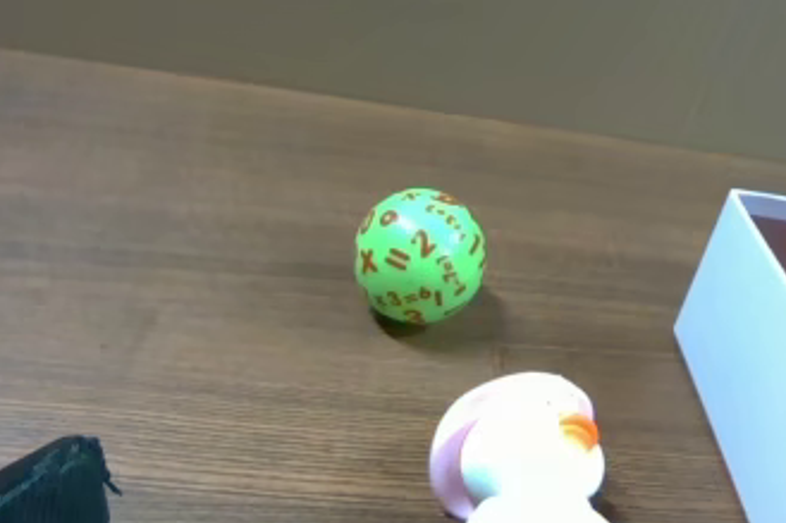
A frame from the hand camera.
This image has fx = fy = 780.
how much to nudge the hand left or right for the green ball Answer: 3 centimeters to the left
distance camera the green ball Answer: 35 centimeters
